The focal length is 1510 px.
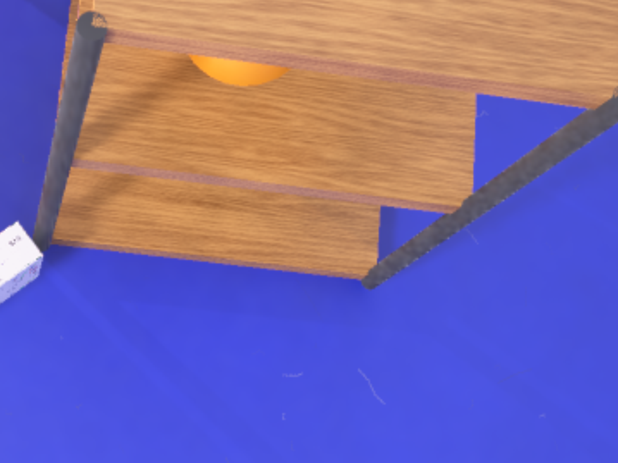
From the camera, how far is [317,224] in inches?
39.79

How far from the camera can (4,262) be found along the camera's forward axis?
2.974ft

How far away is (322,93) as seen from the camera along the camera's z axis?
0.82 meters

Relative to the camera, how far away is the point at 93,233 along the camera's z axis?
976 mm

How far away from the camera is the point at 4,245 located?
90.9 cm

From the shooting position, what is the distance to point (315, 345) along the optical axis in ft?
3.32

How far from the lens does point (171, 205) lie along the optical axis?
3.253ft

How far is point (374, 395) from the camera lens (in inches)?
39.87
